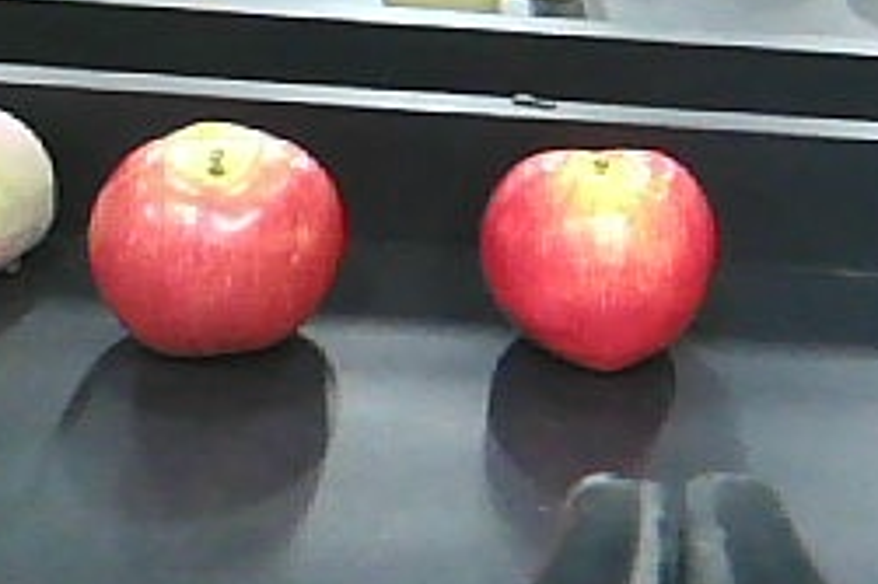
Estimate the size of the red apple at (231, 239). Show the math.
Actual size: about 10.0 cm
Edge pixels: (89, 239), (344, 239)
Size in the image = 344 - 89 = 255 px
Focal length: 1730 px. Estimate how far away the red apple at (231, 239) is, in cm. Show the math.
Distance from the camera = focal length * actual size / size in the image = 1730 * 10.0 / 255 = 67.8 cm
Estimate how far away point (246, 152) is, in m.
0.709
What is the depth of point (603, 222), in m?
0.703
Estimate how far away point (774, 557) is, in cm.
10.4
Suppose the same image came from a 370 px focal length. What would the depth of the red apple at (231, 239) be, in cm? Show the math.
Distance from the camera = focal length * actual size / size in the image = 370 * 10.0 / 255 = 14.5 cm
